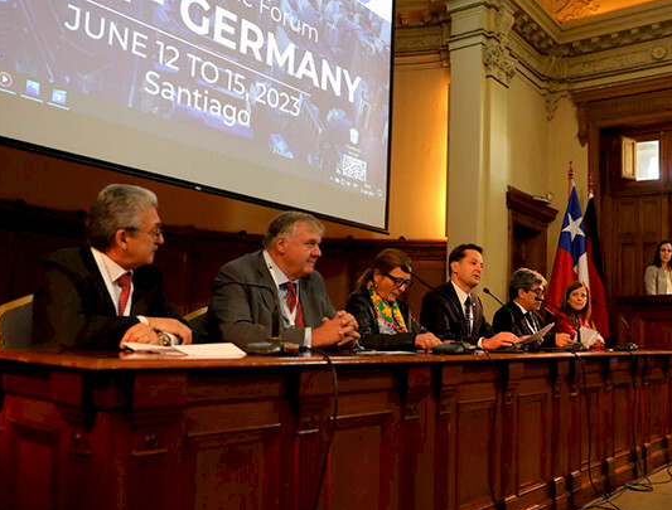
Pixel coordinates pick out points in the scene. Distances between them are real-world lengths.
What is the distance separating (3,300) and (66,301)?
218cm

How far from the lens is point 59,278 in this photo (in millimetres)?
2014

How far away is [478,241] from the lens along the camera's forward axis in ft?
19.7

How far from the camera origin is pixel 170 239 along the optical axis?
4.93 metres

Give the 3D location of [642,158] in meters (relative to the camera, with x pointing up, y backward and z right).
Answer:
(1.06, -7.27, 3.34)

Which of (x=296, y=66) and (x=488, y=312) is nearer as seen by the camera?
(x=296, y=66)

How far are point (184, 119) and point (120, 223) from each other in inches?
64.5

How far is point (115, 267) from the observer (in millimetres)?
2127

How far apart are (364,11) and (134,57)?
2036mm

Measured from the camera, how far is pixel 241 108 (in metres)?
3.86

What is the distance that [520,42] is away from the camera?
6.87 m

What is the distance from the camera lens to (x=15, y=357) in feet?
5.05

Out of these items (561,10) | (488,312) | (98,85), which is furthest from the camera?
(561,10)

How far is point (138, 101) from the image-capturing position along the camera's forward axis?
342 centimetres

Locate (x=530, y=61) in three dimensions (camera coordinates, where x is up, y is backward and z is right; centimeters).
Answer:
(203, -708, 203)

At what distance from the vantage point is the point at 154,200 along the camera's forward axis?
7.11 ft

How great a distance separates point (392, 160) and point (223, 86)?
3.18 metres

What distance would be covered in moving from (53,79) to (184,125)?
0.69 m

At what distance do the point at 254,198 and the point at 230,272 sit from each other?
1.65 m

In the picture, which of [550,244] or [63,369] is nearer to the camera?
[63,369]

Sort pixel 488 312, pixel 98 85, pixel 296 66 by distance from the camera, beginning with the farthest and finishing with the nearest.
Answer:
pixel 488 312 → pixel 296 66 → pixel 98 85

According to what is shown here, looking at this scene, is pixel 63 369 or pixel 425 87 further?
pixel 425 87

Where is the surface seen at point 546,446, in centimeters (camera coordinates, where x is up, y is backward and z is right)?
(-80, -274, 87)
